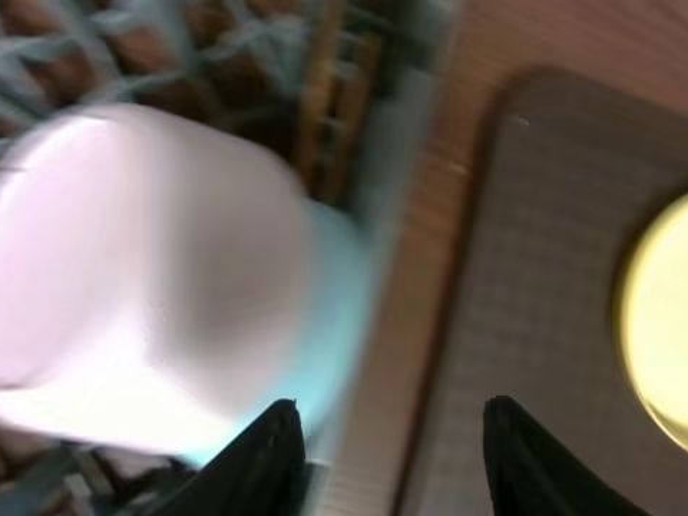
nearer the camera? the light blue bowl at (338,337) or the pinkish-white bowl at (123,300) I'd say the pinkish-white bowl.
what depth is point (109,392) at Around 12.3 cm.
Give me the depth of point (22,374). The camera is 12.6 cm from point (22,374).
